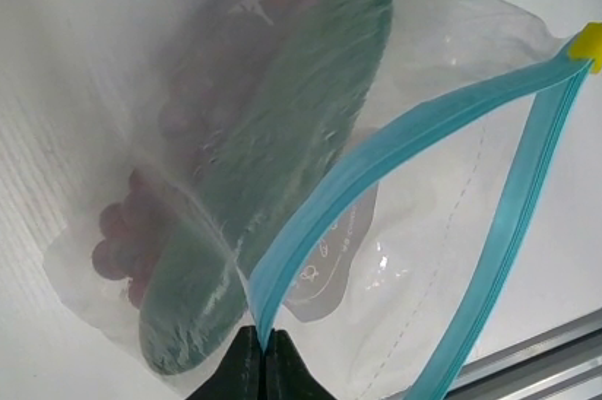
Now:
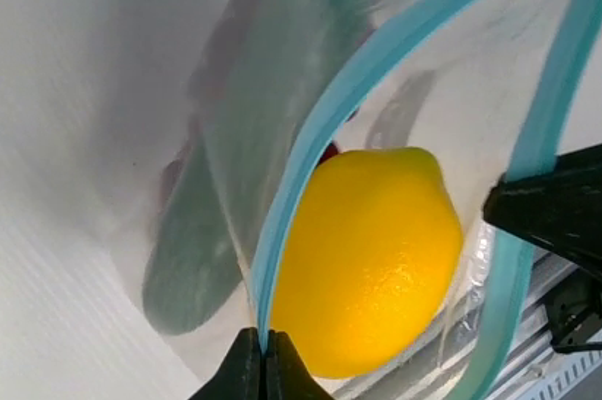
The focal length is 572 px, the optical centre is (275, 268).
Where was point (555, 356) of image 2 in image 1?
out of view
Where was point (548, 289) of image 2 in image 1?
out of view
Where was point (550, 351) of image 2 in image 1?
out of view
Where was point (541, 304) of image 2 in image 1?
out of view
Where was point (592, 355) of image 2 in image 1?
out of view
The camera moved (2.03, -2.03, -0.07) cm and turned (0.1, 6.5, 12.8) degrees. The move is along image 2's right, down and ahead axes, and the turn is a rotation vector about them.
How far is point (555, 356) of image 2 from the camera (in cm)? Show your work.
In image 1: out of view, so can't triangulate
Depth by eye ≈ 51.4 cm
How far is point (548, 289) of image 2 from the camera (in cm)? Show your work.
In image 1: out of view, so can't triangulate
Depth by eye ≈ 48.5 cm
